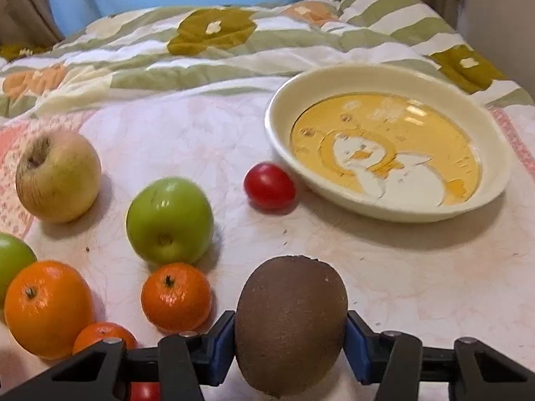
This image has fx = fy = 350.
Suppose the robot spins its wrist half a turn around the camera's viewing axis. Would the brown kiwi then appear right or left of the orange at <48, 305>? left
Suppose I flip the picture like a mirror. Where does the brown kiwi land relative to the orange at <48, 305>: right or left? left
From which side should air be blown at the cream-and-yellow plate at <392, 143> to move it toward the photo's middle, right or left? right
From which side should air be blown at the cream-and-yellow plate at <392, 143> to move it toward the photo's middle, right or left? right
